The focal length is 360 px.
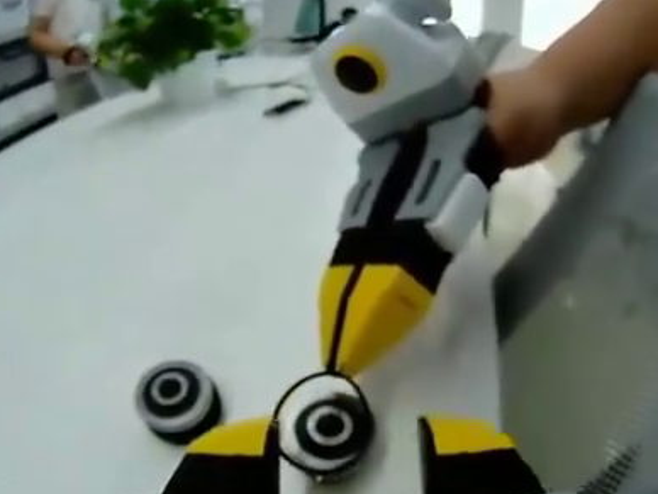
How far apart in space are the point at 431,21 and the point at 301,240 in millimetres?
195

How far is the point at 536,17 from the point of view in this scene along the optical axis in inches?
136.31

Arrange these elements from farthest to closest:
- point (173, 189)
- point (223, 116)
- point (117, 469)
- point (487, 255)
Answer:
1. point (223, 116)
2. point (173, 189)
3. point (487, 255)
4. point (117, 469)

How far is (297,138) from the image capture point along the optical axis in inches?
19.94

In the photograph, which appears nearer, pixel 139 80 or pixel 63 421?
pixel 63 421

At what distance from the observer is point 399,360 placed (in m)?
0.20

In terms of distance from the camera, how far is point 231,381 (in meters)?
0.18

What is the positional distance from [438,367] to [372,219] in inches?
3.63

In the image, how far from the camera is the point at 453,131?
0.511 ft

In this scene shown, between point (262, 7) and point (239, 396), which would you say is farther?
point (262, 7)

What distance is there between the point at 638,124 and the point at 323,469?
267 mm

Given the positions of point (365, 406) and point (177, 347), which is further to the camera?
point (177, 347)

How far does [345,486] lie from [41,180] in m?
0.62

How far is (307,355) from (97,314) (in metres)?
0.16

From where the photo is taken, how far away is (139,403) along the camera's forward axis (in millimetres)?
149

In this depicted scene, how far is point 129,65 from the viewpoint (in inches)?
24.67

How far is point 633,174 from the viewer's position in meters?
0.17

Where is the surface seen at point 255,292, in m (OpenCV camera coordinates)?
(-0.051, 0.031, 0.243)

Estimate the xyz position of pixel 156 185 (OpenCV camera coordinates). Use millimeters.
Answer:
(-206, -73, 392)

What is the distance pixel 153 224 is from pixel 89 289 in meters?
0.10

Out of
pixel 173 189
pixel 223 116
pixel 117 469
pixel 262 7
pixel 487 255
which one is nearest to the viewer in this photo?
pixel 117 469

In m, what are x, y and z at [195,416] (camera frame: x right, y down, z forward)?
(-0.063, 0.079, 0.147)

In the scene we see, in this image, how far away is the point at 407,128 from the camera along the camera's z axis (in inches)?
7.08
